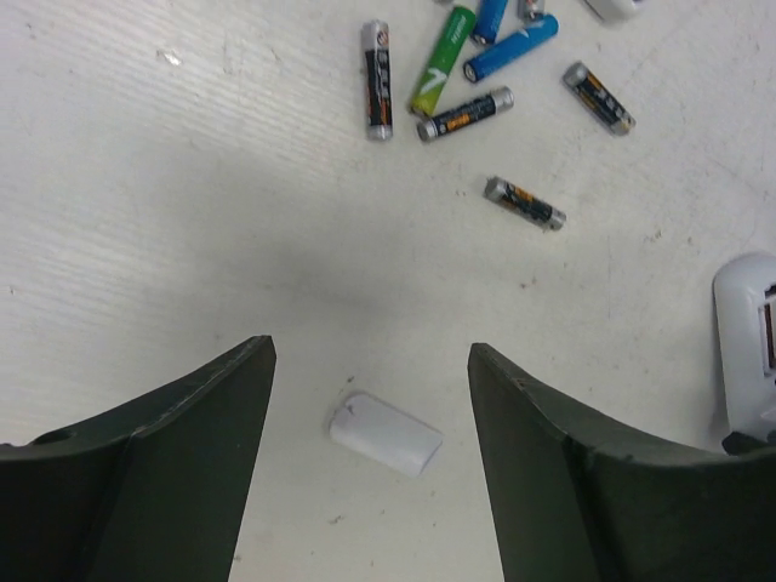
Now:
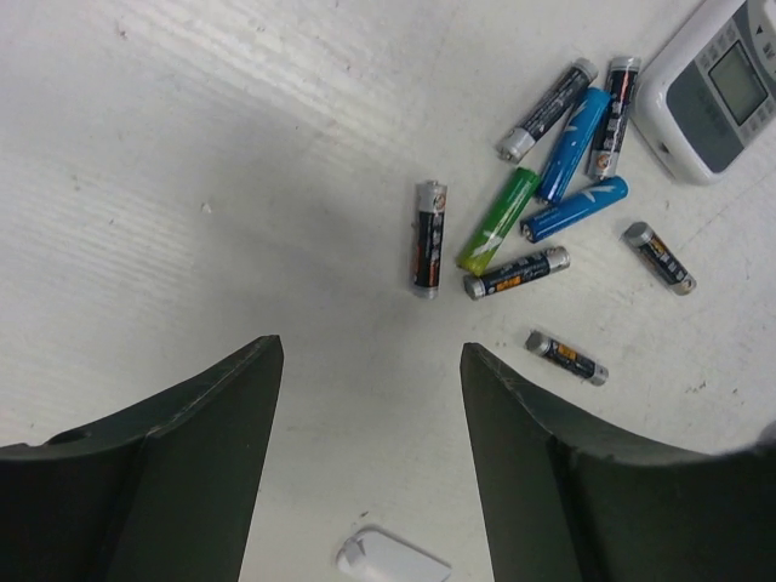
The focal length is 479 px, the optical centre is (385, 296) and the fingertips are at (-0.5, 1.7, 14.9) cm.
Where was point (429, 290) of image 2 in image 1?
[383, 128]
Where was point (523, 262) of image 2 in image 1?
[469, 102]
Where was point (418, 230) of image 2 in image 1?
[366, 73]
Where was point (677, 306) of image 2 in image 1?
[622, 151]
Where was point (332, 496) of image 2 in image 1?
[317, 360]
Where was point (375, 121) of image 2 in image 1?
out of view
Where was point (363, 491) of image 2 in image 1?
[347, 356]
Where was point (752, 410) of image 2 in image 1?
[708, 259]
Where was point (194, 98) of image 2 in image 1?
out of view
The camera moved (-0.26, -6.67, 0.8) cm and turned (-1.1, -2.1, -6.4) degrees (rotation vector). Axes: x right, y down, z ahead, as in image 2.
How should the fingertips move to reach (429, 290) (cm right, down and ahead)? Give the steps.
Same point in image 1: (383, 128)
Lens distortion: small
With the camera's turn undone = (383, 128) rotated by (1.1, 2.1, 6.4) degrees = (420, 119)
Parallax in y = 119 − 290 = -171 px
Pixels from centre = 119 − 296 = -177 px
Depth = (focal length × move down − pixels from centre × move ahead) ÷ parallax = (479 × (-6.67) − (-177) × 0.8) ÷ (-171) = (-3194.93 − (-141.6)) ÷ (-171) = -3053.33 ÷ (-171) = 17.9 cm
Right of the camera = (x − centre x) × depth ÷ focal length = (429 − 385) × 17.9 ÷ 479 = 1.6 cm
Down from the camera = (y − centre y) × depth ÷ focal length = (290 − 296) × 17.9 ÷ 479 = -0.2 cm
Offset = (right, down, depth) − fingertips = (1.6, -0.2, 17.9) − (-0.5, 1.7, 14.9) = (2.1, -1.9, 3.0) cm
If I closed now, would that point be between the fingertips? no
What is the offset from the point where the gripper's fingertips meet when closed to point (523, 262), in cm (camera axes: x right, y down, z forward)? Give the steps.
Same point in image 1: (469, 102)
Lens distortion: small
With the camera's turn undone = (469, 102) rotated by (1.1, 2.1, 6.4) degrees = (510, 101)
Parallax in y = 101 − 262 = -161 px
Pixels from centre = 101 − 296 = -195 px
Depth = (focal length × move down − pixels from centre × move ahead) ÷ parallax = (479 × (-6.67) − (-195) × 0.8) ÷ (-161) = (-3194.93 − (-156)) ÷ (-161) = -3038.93 ÷ (-161) = 18.9 cm
Right of the camera = (x − centre x) × depth ÷ focal length = (523 − 385) × 18.9 ÷ 479 = 5.4 cm
Down from the camera = (y − centre y) × depth ÷ focal length = (262 − 296) × 18.9 ÷ 479 = -1.3 cm
Offset = (right, down, depth) − fingertips = (5.4, -1.3, 18.9) − (-0.5, 1.7, 14.9) = (5.9, -3.0, 4.0) cm
If I closed now, would that point be between the fingertips? no
